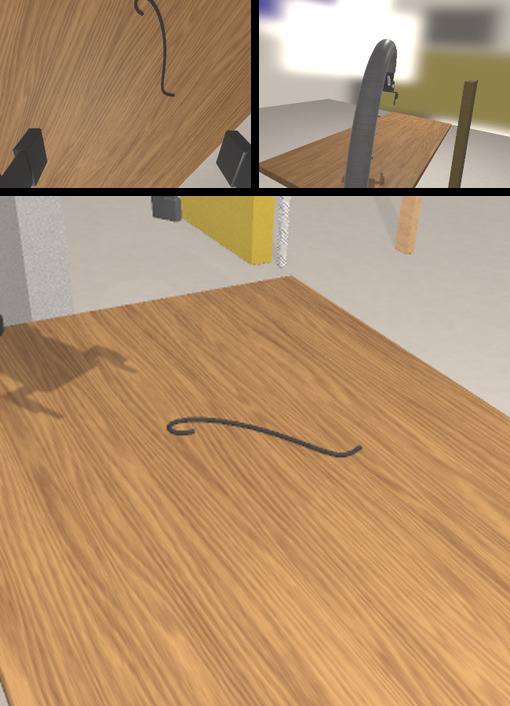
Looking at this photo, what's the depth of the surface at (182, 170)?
Around 0.566 m
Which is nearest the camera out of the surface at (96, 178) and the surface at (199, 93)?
The surface at (199, 93)
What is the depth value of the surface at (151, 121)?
Around 0.472 m
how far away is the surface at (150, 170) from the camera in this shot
Around 0.556 m
